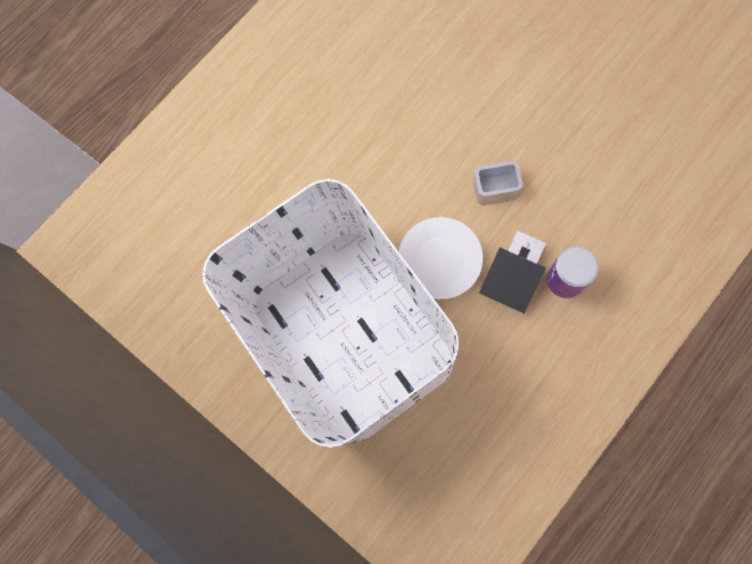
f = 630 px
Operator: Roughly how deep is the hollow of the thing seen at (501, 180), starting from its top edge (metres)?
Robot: 0.046
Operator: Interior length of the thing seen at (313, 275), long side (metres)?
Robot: 0.345
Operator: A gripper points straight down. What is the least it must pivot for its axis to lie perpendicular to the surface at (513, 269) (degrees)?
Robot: 21
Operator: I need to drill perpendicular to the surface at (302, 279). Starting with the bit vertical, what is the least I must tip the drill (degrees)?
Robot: 0
